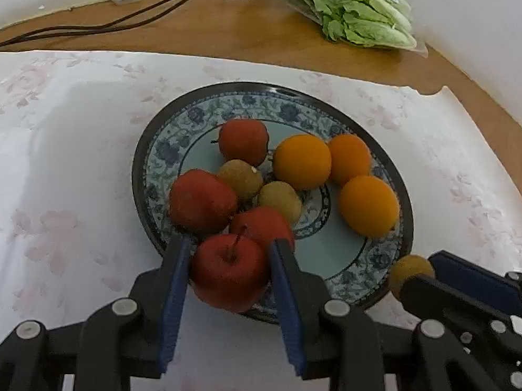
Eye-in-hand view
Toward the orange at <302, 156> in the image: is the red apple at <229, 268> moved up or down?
Up.
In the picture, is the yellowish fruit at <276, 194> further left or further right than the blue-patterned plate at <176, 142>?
Right.
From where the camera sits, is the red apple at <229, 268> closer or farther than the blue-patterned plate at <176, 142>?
Closer.
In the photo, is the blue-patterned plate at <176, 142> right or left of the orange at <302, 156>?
Left.
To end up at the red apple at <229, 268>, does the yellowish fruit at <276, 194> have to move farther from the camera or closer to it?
Closer.
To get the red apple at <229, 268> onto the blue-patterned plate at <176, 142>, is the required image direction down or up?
Up.
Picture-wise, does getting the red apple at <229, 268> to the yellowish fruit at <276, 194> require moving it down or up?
Up.
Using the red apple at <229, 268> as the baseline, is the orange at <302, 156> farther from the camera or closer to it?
Farther.
